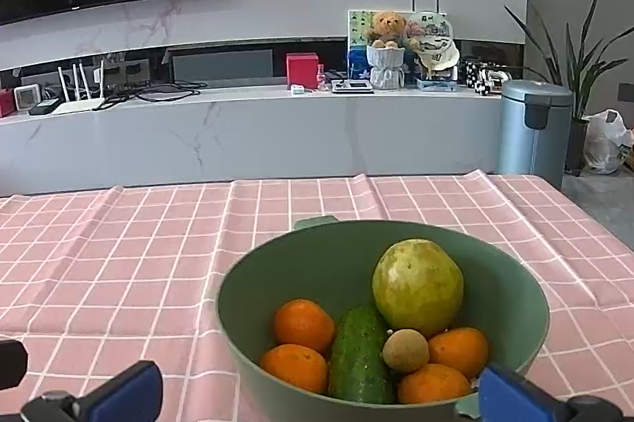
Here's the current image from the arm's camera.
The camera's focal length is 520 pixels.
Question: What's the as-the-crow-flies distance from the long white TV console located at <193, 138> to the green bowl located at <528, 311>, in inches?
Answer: Close to 65.2 in.

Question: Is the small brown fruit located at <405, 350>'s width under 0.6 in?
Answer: No.

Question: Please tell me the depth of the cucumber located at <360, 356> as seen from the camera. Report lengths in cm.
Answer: Around 30.2 cm.

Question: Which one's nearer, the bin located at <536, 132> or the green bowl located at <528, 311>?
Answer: It looks like the green bowl is nearer.

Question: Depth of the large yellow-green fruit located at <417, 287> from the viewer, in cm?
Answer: Around 32.4 cm.

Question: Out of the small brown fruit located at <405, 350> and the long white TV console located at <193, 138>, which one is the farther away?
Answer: The long white TV console is the more distant one.

